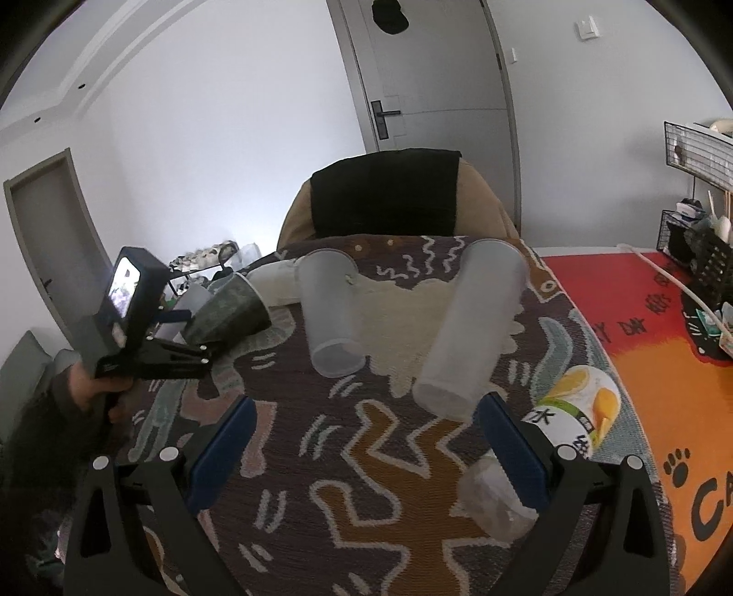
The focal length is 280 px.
[request] From the camera's point of view, is pixel (x=450, y=240) or pixel (x=237, y=491) farther away?
[reply] Pixel (x=450, y=240)
[request] What is the depth value of pixel (x=473, y=140) (cm)?
[reply] About 130.0 cm
[request] Relative to the camera, is pixel (x=410, y=119) nearer than pixel (x=370, y=303)?
[reply] No
[request] Which of pixel (x=593, y=436) and pixel (x=396, y=456) is at the greater distance from the camera?
[reply] Pixel (x=396, y=456)
